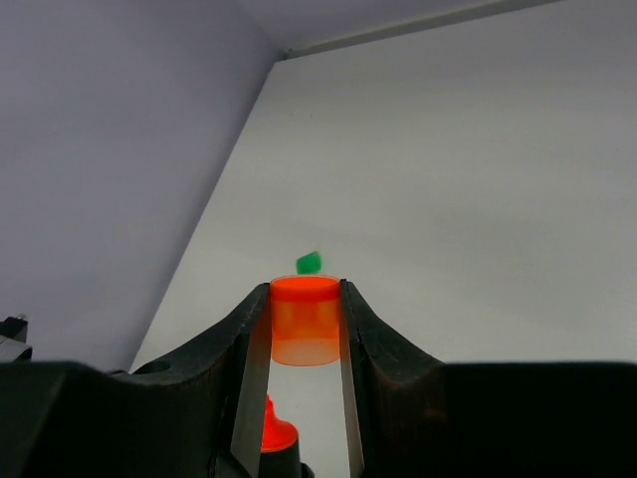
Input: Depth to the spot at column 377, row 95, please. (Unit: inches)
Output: 22.4 inches
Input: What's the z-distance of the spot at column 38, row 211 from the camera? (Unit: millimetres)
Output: 582 millimetres
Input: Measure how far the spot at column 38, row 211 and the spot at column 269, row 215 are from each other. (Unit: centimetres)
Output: 34.4 centimetres
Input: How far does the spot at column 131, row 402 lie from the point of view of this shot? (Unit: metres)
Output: 0.043 metres
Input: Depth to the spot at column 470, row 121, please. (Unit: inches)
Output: 17.8 inches
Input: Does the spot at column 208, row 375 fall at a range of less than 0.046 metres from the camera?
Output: no
